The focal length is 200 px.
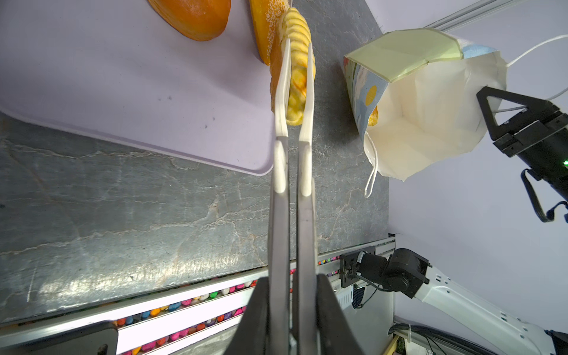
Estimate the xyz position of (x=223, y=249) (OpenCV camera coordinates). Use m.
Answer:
(-0.083, 0.091, 0.261)

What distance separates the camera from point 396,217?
30.51 inches

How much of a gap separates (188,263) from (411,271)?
430 mm

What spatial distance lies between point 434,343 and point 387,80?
0.776m

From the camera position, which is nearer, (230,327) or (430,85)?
(230,327)

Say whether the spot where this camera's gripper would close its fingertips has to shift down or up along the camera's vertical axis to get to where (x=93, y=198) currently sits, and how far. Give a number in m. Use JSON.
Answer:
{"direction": "up", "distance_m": 0.032}

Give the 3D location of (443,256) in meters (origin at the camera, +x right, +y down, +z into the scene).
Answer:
(0.526, 0.259, 0.676)

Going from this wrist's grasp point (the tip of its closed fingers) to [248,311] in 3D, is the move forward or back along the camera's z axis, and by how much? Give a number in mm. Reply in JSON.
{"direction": "back", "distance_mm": 23}

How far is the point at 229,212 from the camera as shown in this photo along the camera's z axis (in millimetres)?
269

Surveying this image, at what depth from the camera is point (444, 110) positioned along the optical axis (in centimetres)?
38.8

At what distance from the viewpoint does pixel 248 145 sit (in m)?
0.291

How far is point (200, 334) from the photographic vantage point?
0.237 m

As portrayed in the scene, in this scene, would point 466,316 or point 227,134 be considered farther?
point 466,316

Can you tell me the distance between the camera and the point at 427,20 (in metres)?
0.742

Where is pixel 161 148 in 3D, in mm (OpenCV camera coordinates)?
(-133, -25, 211)

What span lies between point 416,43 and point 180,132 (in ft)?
1.216

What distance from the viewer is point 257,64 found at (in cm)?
30.6

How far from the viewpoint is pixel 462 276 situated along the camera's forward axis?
64.2cm

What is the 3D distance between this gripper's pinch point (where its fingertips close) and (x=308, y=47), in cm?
17.3

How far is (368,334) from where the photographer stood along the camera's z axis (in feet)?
1.853

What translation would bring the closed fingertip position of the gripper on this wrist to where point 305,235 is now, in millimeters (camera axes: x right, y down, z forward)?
(9, -24, 1)

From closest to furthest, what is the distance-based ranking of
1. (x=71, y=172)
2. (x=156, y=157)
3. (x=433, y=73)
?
(x=71, y=172) → (x=156, y=157) → (x=433, y=73)

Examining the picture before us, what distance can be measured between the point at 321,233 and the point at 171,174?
0.998 feet

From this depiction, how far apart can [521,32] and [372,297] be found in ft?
2.883

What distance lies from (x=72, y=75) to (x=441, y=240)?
36.15 inches

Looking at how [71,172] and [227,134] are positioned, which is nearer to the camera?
[71,172]

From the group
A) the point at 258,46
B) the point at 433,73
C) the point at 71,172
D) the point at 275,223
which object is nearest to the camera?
the point at 275,223
